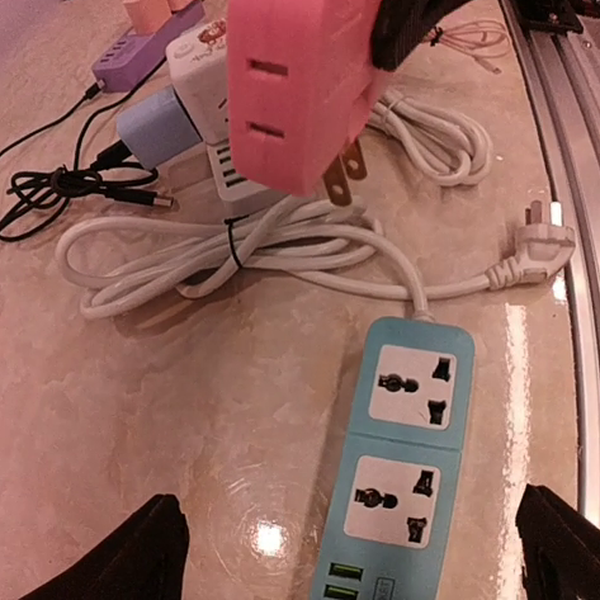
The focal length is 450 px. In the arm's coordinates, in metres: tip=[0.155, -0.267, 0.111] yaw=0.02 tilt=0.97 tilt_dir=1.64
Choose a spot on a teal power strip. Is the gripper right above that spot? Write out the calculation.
Teal power strip: pixel (386, 533)
Going straight down, the gripper lands at: (364, 520)
Error right in the picture ~ 0.009 m
Error up in the picture ~ -0.005 m
Picture right, in the arm's axes = (cos(yaw), sin(yaw)) = (cos(0.02), sin(0.02)) = (1.000, 0.020)
Picture up, in the arm's axes = (-sin(yaw), cos(yaw)) = (-0.020, 1.000)
Move = error right * picture right + error up * picture up = 0.009 * (1.000, 0.020) + (-0.005) * (-0.020, 1.000) = (0.009, -0.005) m
Goal = tip + move = (0.155, -0.267) + (0.009, -0.005) = (0.164, -0.272) m
Length of the move = sqrt(0.009**2 + (-0.005)**2) = 0.010 m
Lined up (within 0.02 m)? 0.010 < 0.02, so yes
